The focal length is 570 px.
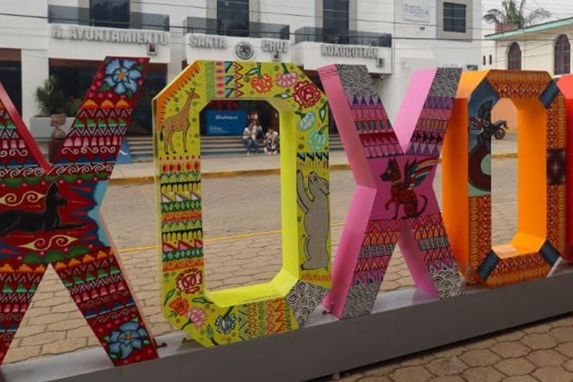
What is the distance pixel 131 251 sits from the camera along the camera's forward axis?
22.5ft

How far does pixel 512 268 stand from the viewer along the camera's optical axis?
380 centimetres

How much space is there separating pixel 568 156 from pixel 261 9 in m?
18.9

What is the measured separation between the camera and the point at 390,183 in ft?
11.2

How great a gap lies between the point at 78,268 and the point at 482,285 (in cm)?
244

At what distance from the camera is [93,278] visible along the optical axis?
10.0 feet

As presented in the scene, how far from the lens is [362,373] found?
138 inches

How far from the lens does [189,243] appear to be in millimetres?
3110

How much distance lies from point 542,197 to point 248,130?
17436 millimetres

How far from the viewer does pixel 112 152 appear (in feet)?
9.94

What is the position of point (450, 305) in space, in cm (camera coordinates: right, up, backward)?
(108, -75, -368)

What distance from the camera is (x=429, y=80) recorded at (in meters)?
3.51

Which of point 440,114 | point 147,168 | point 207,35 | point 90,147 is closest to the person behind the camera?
point 90,147

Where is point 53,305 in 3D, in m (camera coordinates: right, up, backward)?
(-1.83, -0.90, -5.16)

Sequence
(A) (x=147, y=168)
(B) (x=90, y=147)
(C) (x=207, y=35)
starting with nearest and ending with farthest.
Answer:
(B) (x=90, y=147)
(A) (x=147, y=168)
(C) (x=207, y=35)

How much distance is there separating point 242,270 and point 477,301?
2.66 meters

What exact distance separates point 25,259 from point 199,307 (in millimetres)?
824

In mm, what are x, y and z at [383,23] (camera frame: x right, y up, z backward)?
(4016, 6898, -22788)

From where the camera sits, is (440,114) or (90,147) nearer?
(90,147)

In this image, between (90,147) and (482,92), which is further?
(482,92)

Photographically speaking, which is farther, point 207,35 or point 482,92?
point 207,35

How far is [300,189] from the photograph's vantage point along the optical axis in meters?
3.28

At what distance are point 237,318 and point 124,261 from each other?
11.9 ft
